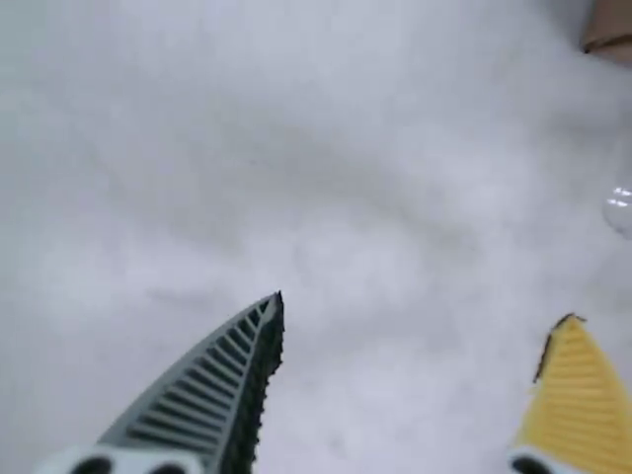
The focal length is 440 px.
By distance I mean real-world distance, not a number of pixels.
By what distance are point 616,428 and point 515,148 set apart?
81mm

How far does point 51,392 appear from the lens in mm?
154

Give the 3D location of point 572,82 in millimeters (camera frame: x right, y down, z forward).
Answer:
(73, -45, 128)

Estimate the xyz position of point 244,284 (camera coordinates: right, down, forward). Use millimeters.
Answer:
(-23, 15, 144)

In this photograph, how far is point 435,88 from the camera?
128 millimetres

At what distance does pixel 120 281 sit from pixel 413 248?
9.4 centimetres

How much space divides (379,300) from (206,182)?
6.7 cm

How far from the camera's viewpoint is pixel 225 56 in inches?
4.91

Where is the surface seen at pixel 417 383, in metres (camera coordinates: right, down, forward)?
(0.035, 0.050, 0.156)

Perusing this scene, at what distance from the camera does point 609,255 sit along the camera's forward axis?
144mm

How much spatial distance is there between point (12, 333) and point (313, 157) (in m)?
0.115

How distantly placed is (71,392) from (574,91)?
0.187 m

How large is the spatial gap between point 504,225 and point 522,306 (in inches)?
1.15

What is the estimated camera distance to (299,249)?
141 mm

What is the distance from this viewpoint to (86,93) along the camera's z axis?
12.7 cm

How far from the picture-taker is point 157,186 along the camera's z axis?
134 millimetres

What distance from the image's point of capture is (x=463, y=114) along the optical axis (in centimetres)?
13.0

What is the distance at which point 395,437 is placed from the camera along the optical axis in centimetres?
16.2
